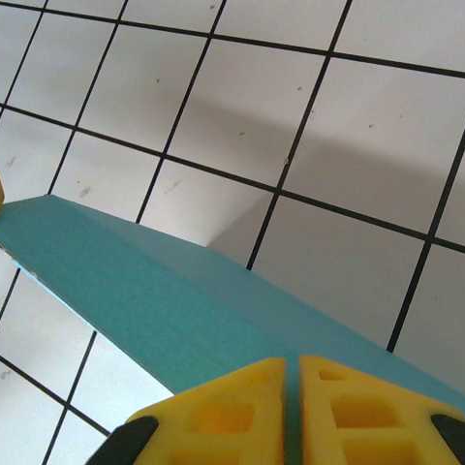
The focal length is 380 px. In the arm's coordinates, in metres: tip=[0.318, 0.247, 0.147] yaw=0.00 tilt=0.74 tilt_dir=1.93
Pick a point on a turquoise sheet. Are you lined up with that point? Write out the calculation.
Turquoise sheet: pixel (149, 280)
Spot straight below the gripper: (362, 346)
Gap right in the image ≈ -0.053 m
Gap up in the image ≈ 0.028 m
Image right, in the arm's axes = (cos(yaw), sin(yaw)) = (cos(0.00), sin(0.00)) = (1.000, 0.000)
Image up, in the arm's axes = (-sin(yaw), cos(yaw)) = (0.000, 1.000)
Move = gap right · image right + gap up · image up = -0.053 · (1.000, 0.000) + 0.028 · (0.000, 1.000) = (-0.053, 0.028) m
Target = tip + move = (0.318, 0.247) + (-0.053, 0.028) = (0.265, 0.275) m
Distance to move = √((-0.053)² + 0.028²) = 0.060 m
Lined up (within 0.02 m)? 0.060 ≥ 0.02, so no
